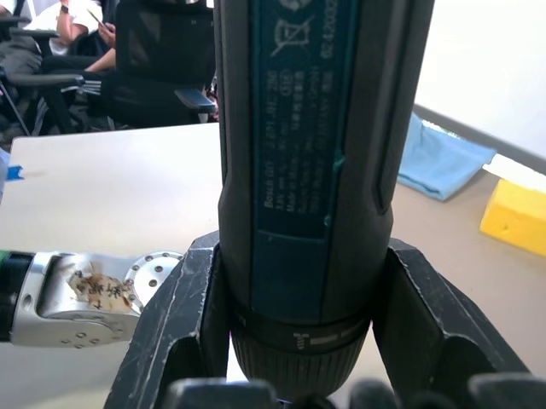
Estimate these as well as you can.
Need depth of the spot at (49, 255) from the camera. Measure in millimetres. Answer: 217 mm
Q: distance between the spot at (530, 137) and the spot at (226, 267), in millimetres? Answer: 857 mm
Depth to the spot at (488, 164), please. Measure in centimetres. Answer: 68.1 cm
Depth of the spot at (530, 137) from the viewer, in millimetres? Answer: 709 mm
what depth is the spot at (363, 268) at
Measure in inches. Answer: 2.6 in
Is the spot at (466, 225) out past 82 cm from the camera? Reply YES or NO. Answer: NO
